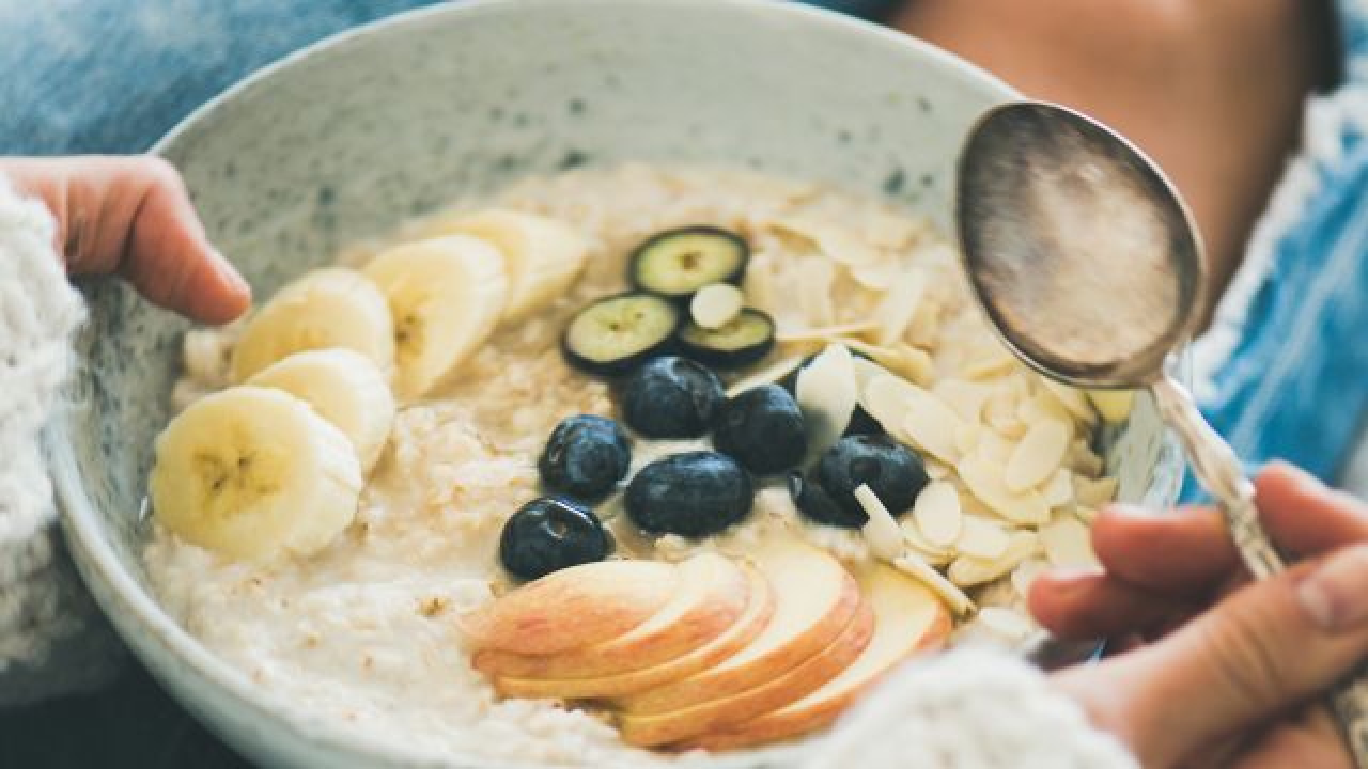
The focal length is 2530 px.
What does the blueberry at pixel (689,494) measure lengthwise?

2 centimeters.

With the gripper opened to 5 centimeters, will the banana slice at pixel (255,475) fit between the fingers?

Yes.

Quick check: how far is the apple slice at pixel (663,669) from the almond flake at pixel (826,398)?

7 centimeters.

